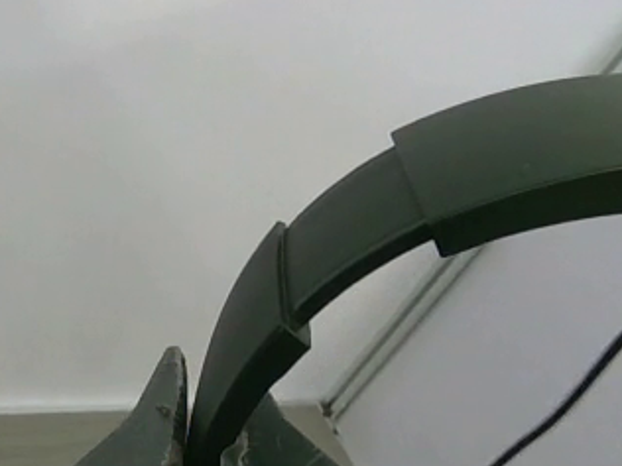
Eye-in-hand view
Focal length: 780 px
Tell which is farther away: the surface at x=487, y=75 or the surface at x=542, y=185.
The surface at x=487, y=75, it's more distant.

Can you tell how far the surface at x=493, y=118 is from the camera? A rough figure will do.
That's 94 mm.

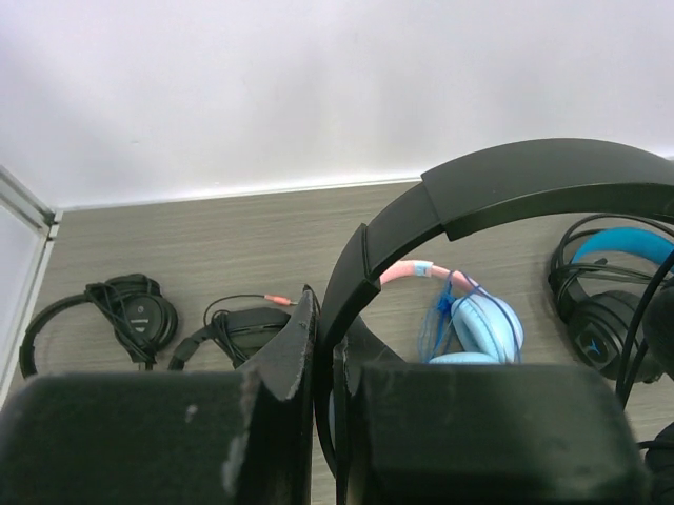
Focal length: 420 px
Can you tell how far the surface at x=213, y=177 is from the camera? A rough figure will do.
That's 619 mm.

